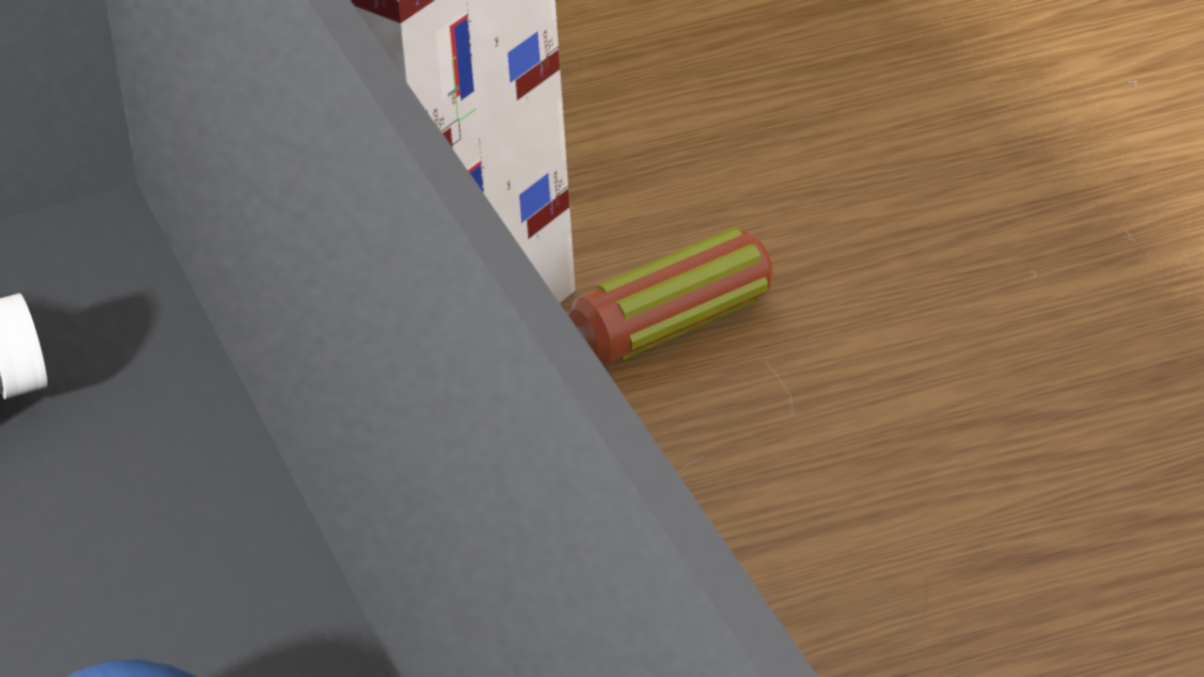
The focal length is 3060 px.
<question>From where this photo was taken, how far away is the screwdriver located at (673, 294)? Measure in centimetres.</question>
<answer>95.9 centimetres</answer>
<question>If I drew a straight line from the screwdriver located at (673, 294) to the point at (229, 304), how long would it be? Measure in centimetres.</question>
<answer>13.8 centimetres</answer>
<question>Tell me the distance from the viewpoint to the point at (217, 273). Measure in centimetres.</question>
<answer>95.1 centimetres</answer>
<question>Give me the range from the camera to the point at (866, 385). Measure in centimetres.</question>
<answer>95.1 centimetres</answer>
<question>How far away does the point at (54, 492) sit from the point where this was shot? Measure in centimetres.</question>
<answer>92.5 centimetres</answer>
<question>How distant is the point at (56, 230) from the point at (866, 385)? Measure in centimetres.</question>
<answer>28.4 centimetres</answer>
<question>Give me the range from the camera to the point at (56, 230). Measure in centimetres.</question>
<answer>103.5 centimetres</answer>
